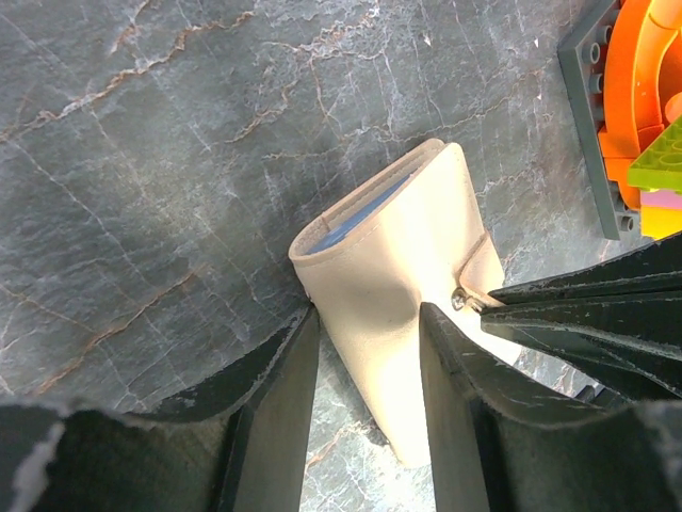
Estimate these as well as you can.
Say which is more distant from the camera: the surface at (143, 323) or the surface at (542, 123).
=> The more distant is the surface at (542, 123).
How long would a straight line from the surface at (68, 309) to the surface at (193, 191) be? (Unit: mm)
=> roughly 41mm
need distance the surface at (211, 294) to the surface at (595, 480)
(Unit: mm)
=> Roughly 112mm in a straight line.
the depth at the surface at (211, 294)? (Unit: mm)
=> Maybe 133mm.
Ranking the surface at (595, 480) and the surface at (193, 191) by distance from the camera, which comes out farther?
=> Looks like the surface at (193, 191).
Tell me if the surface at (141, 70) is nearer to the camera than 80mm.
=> No
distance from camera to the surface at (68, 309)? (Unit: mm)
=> 112mm.
